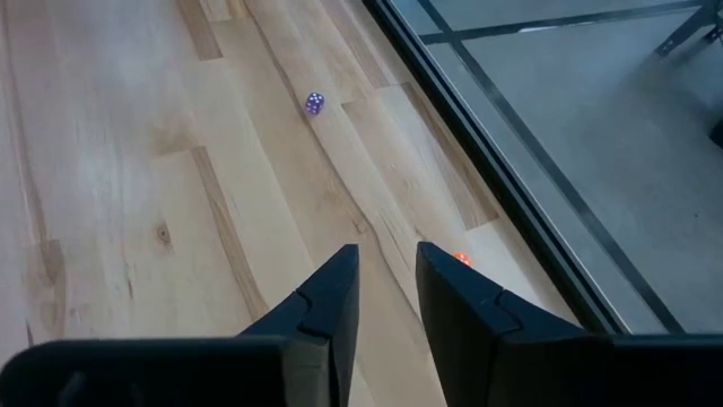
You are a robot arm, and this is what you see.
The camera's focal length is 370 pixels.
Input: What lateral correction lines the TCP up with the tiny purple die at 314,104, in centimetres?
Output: left 5.2 cm
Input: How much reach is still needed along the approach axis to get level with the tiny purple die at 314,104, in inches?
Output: ~9.9 in
